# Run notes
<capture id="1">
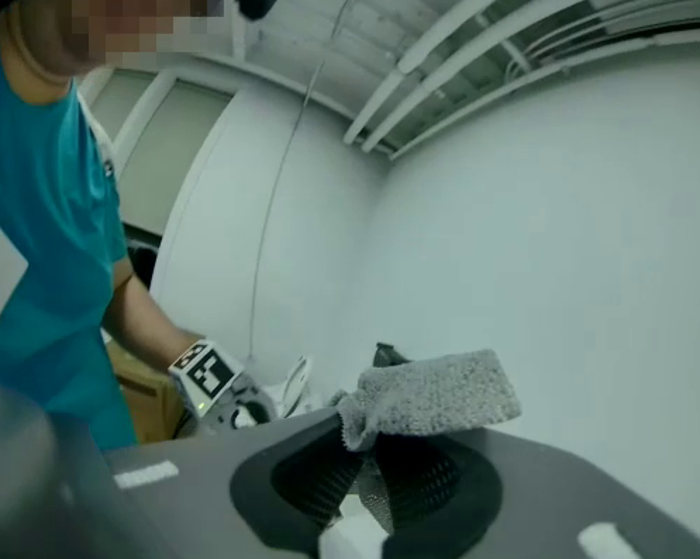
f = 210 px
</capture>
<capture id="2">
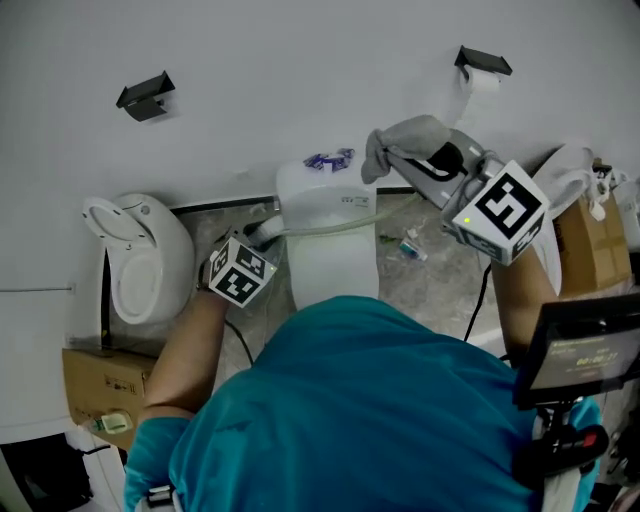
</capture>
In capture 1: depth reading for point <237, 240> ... 1.6 m
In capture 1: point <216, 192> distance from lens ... 1.6 m
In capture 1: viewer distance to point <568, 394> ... 0.3 m
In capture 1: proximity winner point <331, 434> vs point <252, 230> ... Point <331, 434>
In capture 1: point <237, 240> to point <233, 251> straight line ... 0.1 m
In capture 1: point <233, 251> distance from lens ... 1.6 m
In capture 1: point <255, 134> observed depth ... 1.6 m
